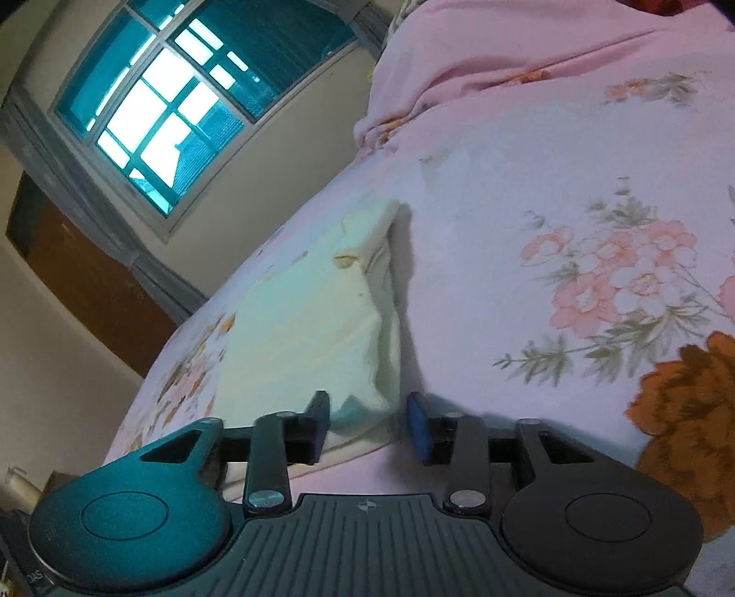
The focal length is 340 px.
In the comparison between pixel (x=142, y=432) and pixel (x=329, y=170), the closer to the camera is pixel (x=142, y=432).
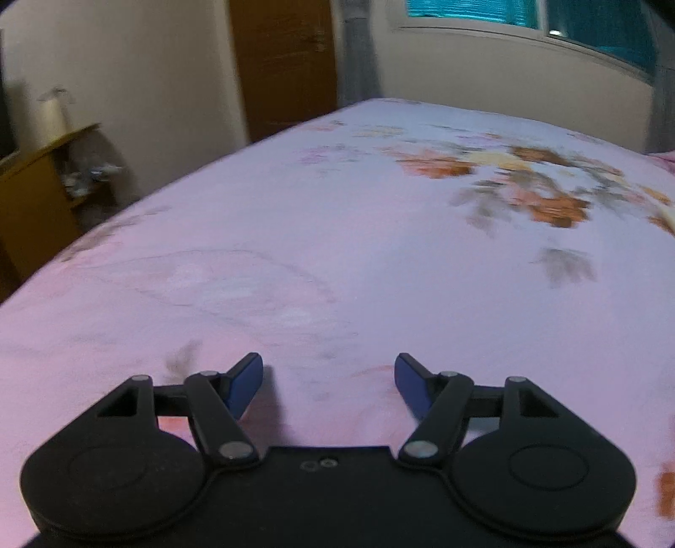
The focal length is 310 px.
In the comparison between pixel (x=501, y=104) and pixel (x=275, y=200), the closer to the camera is pixel (x=275, y=200).
